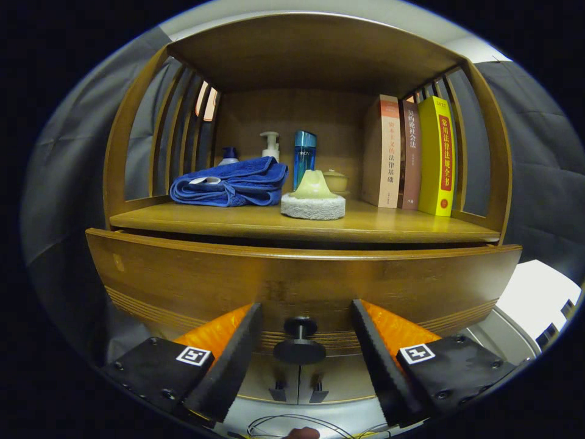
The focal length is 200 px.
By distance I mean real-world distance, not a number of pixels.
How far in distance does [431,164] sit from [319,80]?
382 mm

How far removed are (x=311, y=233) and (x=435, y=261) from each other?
11.1 centimetres

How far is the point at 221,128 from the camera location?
0.498 m

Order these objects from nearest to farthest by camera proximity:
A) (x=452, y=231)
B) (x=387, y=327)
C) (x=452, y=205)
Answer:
(x=387, y=327) < (x=452, y=231) < (x=452, y=205)

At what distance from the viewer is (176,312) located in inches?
5.87

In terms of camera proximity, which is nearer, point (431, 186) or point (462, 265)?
point (462, 265)

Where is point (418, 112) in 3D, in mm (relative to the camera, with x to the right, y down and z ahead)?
(259, -266, 300)

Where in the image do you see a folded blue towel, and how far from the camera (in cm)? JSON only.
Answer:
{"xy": [230, 182], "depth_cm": 28.9}

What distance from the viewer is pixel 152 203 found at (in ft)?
0.955

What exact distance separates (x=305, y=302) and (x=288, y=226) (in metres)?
0.076

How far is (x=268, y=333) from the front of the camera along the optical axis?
14.4 cm

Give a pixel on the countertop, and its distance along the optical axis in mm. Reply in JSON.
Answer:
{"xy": [251, 222], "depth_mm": 186}

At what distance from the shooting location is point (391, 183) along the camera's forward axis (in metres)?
0.341

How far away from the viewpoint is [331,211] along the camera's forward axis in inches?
8.40

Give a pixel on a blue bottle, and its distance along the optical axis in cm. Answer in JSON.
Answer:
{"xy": [304, 155], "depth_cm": 44.5}

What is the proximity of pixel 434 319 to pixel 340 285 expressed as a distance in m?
0.123

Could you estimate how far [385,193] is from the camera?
1.142 feet

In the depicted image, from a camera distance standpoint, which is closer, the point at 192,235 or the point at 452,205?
the point at 192,235

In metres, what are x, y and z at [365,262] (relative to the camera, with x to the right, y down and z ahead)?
(0.051, 0.035, 0.131)

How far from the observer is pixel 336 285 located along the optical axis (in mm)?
135

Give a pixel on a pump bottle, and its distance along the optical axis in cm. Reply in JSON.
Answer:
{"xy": [270, 145], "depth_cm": 47.4}
